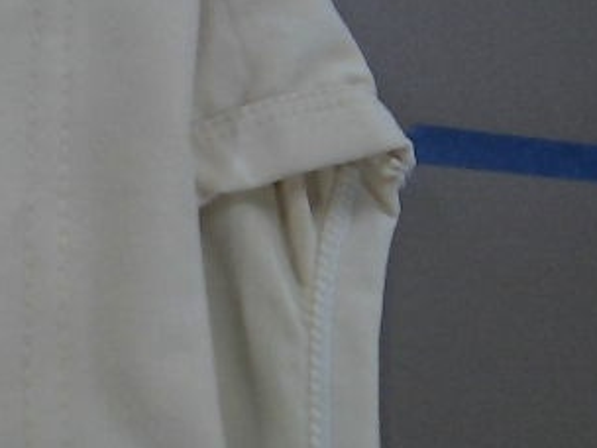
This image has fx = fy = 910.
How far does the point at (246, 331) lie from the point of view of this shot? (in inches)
7.2 inches

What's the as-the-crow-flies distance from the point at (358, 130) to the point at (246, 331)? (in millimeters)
49 millimeters

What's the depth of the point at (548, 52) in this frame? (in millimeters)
240 millimeters

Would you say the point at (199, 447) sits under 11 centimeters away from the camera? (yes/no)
no

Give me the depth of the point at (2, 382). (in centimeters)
15.3 centimeters

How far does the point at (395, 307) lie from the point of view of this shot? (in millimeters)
199 millimeters

